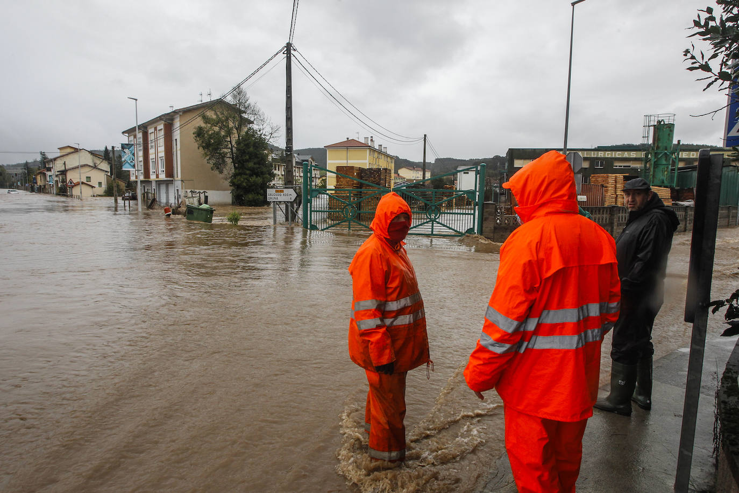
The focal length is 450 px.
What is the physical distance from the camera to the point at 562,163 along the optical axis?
213 cm

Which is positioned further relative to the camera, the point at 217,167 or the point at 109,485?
the point at 217,167

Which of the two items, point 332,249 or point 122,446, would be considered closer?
point 122,446

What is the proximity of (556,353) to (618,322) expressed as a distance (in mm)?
1812

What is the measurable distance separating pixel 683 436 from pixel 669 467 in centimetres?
79

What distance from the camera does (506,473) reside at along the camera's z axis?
2.78 metres

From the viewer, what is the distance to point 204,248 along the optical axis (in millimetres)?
13078

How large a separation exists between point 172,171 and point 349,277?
44101 mm

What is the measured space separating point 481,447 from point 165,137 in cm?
5153

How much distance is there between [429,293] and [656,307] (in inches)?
187

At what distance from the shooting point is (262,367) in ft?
14.8

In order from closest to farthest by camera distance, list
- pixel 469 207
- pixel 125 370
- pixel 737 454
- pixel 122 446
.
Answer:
pixel 737 454 → pixel 122 446 → pixel 125 370 → pixel 469 207

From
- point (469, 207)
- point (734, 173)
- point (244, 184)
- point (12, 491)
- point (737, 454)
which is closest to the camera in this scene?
point (737, 454)

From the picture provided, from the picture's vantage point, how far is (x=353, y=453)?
3.08 meters

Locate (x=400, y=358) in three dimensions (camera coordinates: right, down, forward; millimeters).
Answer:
(186, 675, 2734)

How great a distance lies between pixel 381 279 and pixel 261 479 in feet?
4.81

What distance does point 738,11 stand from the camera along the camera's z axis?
2.38 m

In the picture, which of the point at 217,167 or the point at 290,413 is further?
the point at 217,167

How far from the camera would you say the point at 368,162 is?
226 ft

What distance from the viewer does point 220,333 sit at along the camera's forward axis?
550 centimetres

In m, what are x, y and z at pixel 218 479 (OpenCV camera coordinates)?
(-0.93, 1.44, 2.80)

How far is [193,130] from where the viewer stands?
4631 cm

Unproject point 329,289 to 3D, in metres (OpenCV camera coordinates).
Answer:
(-0.70, 0.76, 8.00)
